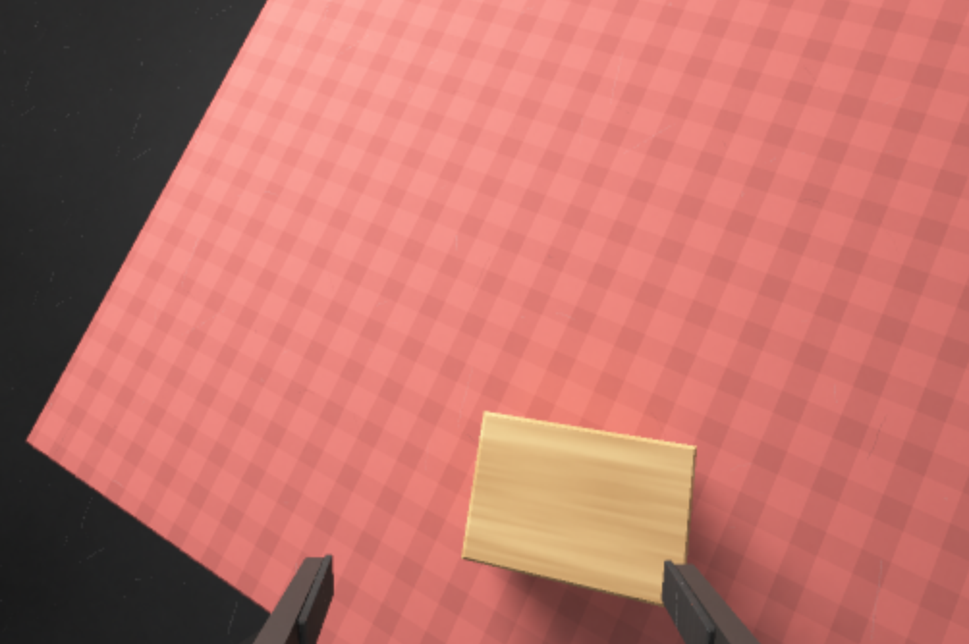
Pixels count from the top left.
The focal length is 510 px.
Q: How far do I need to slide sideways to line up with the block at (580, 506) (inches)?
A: That's 1.2 inches to the right.
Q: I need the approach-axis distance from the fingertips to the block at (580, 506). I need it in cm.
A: About 4.6 centimeters.
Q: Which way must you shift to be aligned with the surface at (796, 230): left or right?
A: Right!
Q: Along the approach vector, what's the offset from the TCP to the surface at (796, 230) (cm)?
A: Estimated 12.3 centimeters.
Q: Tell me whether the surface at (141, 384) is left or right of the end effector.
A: It's left for the surface at (141, 384).
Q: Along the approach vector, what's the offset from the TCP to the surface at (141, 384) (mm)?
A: Looks like 161 millimeters.
